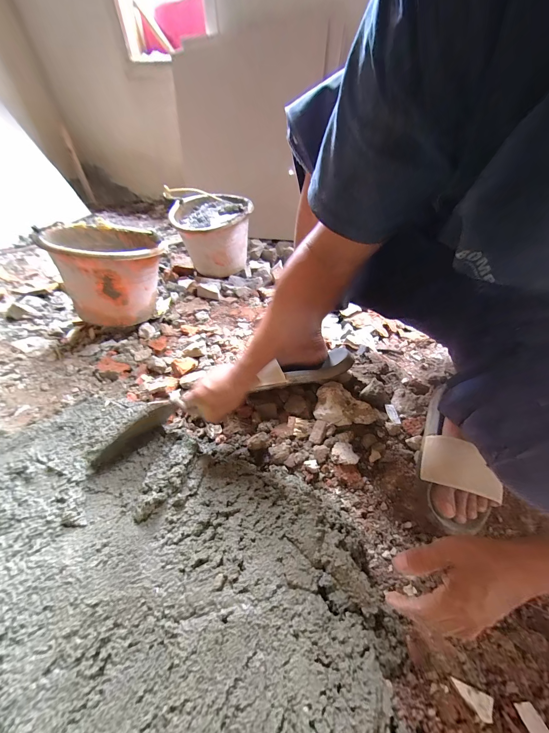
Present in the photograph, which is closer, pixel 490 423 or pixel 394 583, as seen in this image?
pixel 490 423

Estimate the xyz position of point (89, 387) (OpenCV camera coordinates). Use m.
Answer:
(-0.402, 0.046, 0.572)

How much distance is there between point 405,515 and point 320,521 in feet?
0.450

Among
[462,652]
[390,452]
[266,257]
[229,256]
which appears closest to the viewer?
[462,652]

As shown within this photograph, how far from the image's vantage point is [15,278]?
94.9 cm

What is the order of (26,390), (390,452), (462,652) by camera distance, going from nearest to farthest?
(462,652) < (390,452) < (26,390)

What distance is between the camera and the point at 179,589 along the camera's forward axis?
0.328 m

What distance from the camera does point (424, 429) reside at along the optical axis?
1.610 ft

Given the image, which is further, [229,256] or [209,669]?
[229,256]

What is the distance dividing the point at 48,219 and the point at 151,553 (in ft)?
6.749

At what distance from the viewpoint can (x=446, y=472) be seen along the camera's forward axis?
1.317ft

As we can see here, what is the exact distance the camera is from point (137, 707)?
265 mm

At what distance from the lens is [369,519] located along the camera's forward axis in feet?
1.324

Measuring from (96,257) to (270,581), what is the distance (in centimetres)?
64.9

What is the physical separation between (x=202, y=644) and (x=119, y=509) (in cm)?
20.2

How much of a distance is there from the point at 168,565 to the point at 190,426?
0.231 m

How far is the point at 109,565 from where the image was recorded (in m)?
0.340

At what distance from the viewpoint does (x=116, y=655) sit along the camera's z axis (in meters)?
0.290

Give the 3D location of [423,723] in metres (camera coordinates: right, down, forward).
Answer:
(0.156, 0.373, 0.276)

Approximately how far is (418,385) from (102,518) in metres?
0.611

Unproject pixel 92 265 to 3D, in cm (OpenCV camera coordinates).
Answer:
(-38.4, -21.2, 55.5)

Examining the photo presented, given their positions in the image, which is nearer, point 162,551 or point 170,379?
point 162,551

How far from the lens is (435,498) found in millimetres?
396
